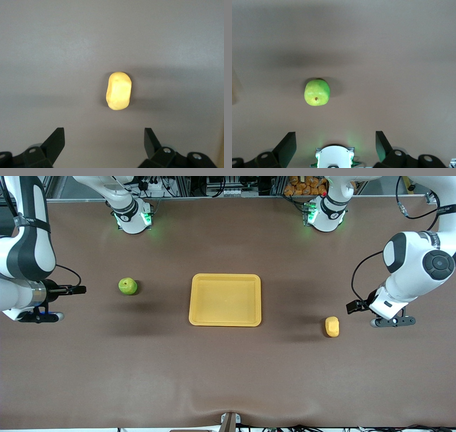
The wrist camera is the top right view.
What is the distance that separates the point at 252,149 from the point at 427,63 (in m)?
0.83

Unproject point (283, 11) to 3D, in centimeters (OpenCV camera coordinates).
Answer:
(-15.0, -17.9, 32.7)

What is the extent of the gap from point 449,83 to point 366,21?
13.86 inches

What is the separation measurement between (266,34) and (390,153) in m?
0.40

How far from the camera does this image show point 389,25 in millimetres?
348

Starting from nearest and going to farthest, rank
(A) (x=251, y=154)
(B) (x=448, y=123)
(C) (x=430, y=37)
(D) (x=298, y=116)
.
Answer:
(C) (x=430, y=37)
(D) (x=298, y=116)
(B) (x=448, y=123)
(A) (x=251, y=154)

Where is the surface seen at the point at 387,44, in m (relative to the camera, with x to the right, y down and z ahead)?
(0.118, -0.111, 0.377)

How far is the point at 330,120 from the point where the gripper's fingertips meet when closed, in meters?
0.39

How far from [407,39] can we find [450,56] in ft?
0.50

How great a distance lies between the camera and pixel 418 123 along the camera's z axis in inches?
22.09

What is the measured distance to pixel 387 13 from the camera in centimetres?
33.3

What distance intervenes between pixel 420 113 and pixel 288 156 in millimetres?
533

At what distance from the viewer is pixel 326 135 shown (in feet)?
1.95

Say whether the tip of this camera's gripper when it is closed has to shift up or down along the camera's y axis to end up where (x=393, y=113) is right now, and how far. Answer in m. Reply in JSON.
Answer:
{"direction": "down", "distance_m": 0.055}

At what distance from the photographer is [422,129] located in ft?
1.91

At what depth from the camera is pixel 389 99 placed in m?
0.49

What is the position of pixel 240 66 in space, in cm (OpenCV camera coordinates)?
(-31.7, -5.3, 40.6)

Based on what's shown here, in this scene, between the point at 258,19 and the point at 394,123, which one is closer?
the point at 258,19

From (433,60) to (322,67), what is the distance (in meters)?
0.33

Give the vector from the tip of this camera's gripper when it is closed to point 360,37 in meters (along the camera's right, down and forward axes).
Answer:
(0.053, -0.187, 0.201)

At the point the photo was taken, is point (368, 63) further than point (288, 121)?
No

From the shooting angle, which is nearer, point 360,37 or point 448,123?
point 360,37

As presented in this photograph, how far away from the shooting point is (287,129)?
56.7 cm

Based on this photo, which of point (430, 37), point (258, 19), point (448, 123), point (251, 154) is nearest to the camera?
point (258, 19)

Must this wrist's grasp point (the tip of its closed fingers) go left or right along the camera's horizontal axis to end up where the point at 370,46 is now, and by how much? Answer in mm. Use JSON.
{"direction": "right", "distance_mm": 82}

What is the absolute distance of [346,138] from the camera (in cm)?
60.7

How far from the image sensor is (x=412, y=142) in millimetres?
636
